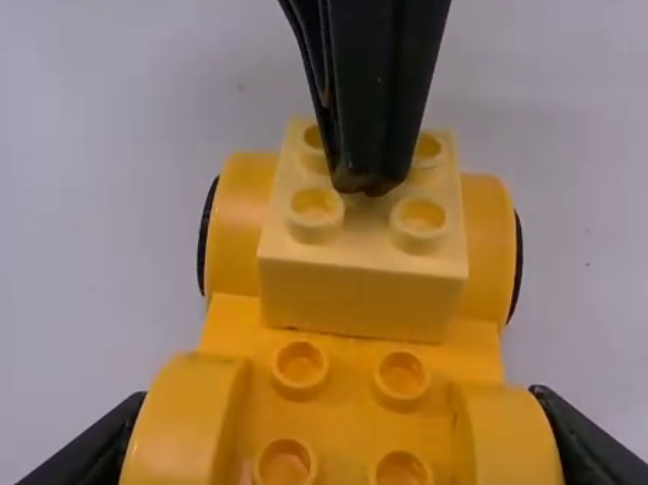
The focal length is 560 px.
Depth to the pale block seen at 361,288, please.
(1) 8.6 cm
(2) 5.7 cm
1
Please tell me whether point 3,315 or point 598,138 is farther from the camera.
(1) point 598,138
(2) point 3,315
1
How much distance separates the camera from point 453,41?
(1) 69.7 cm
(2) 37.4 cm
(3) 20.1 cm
3
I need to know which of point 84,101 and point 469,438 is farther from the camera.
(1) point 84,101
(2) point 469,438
1
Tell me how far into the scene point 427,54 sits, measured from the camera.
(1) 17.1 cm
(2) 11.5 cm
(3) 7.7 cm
3
